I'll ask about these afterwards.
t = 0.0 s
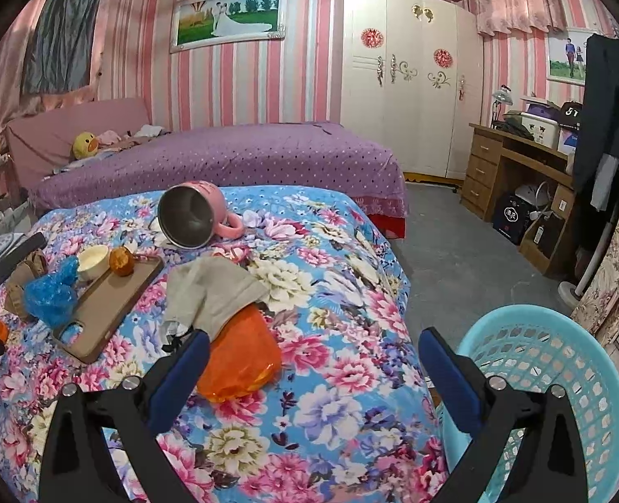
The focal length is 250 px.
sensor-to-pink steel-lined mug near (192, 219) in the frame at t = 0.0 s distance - 12.1 inches.
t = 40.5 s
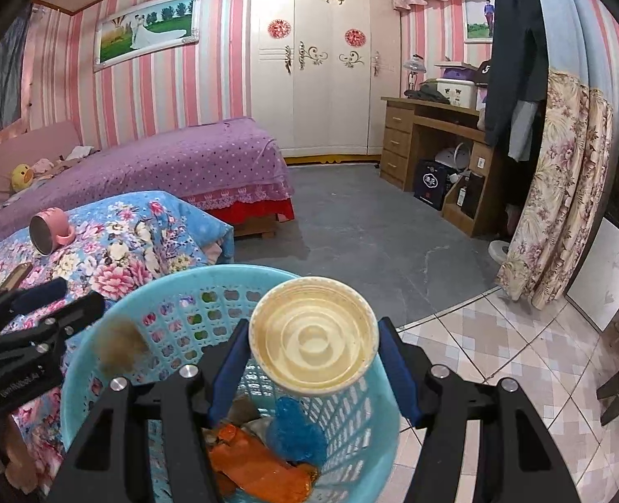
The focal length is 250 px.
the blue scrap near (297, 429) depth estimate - 10.0 inches.
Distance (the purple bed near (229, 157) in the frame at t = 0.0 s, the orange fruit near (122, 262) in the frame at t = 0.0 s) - 30.8 inches.
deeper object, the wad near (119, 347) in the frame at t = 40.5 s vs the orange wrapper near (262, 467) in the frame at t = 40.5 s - The orange wrapper.
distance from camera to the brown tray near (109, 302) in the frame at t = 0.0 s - 7.5 inches.
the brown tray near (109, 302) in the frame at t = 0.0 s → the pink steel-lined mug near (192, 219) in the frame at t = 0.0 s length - 6.1 inches.
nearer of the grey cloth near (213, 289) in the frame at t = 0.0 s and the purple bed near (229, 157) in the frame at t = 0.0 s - The grey cloth.
